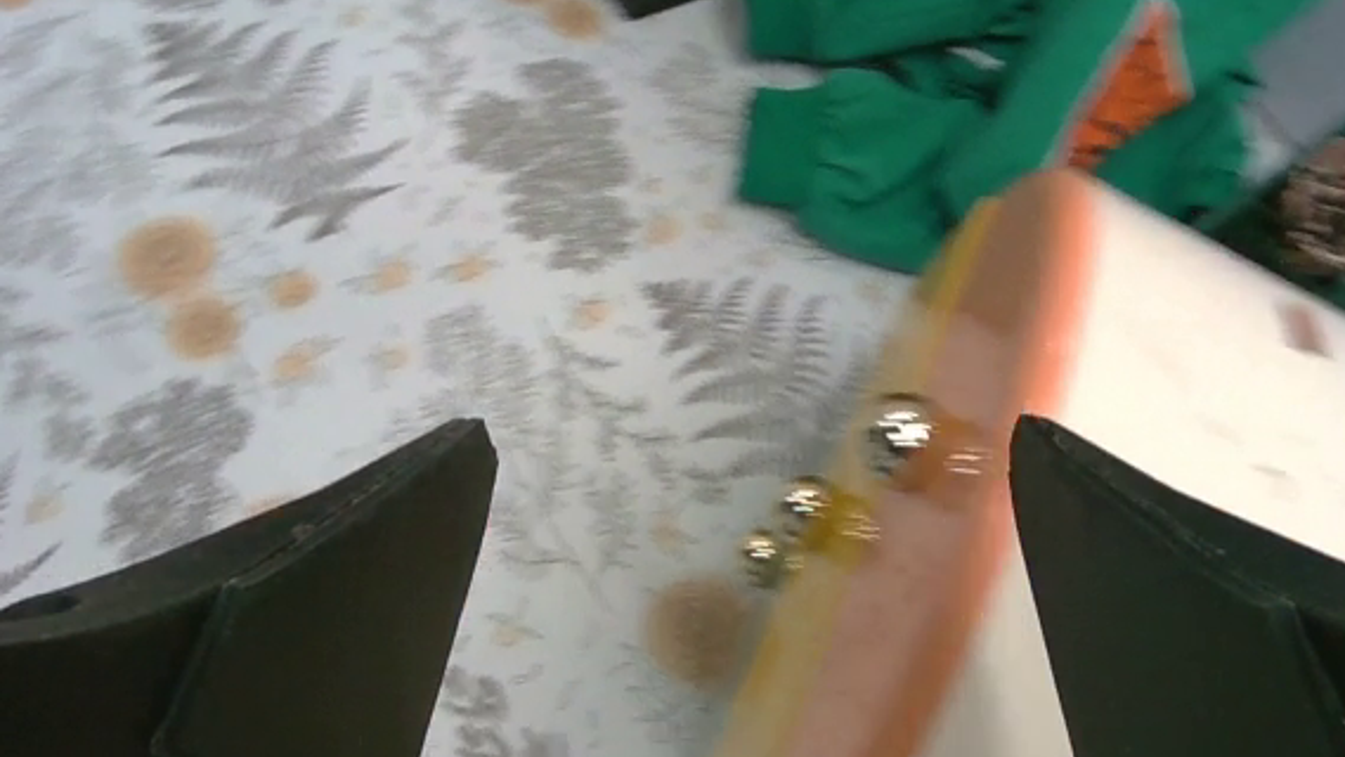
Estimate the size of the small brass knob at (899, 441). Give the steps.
Real size ~ 1.7 cm
Endpoints: (899, 396), (899, 469)
Size in the image = 469 - 396 = 73 px
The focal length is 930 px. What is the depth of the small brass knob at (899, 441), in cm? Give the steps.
Depth = focal length * real size / size in the image = 930 * 1.7 / 73 = 21.7 cm
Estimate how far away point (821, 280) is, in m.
0.473
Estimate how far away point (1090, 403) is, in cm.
17.4
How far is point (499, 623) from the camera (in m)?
0.376
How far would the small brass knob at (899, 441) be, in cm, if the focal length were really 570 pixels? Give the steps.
Depth = focal length * real size / size in the image = 570 * 1.7 / 73 = 13.3 cm
